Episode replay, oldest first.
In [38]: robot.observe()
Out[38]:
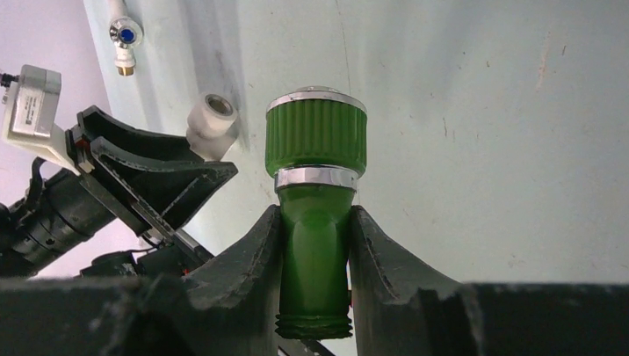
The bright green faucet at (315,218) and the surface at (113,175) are 22 centimeters apart.
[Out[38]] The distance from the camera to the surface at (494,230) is 19 centimeters.
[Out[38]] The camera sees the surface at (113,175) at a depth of 28 centimeters.
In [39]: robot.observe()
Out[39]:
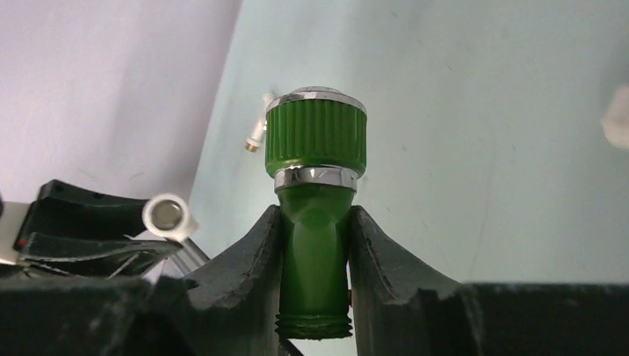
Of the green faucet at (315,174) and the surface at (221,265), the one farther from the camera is the green faucet at (315,174).
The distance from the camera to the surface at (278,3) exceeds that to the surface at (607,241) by 42 centimeters.
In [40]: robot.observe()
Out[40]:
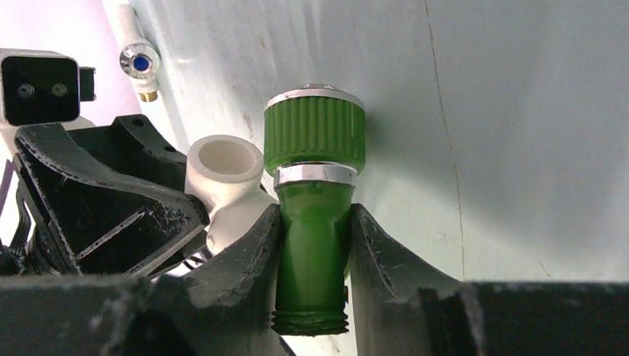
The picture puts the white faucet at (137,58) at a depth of 38 centimeters.
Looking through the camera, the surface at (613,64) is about 7 centimeters away.
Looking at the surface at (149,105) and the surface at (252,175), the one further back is the surface at (149,105).
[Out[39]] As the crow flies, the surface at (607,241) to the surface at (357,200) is 27 centimeters.
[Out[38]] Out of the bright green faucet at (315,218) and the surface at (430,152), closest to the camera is the bright green faucet at (315,218).
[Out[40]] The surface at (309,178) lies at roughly 12 centimeters from the camera.
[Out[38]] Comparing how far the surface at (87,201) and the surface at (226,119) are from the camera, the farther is the surface at (226,119).
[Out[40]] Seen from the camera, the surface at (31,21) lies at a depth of 59 centimeters.
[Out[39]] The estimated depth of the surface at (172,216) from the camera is 36 centimeters.
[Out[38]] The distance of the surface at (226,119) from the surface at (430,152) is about 21 centimeters.
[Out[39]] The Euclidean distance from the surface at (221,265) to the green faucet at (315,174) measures 5 centimeters.
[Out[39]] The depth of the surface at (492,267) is 37 centimeters.
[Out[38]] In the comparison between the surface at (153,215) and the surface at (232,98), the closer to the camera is the surface at (153,215).
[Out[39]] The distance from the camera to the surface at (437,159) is 43 centimeters.
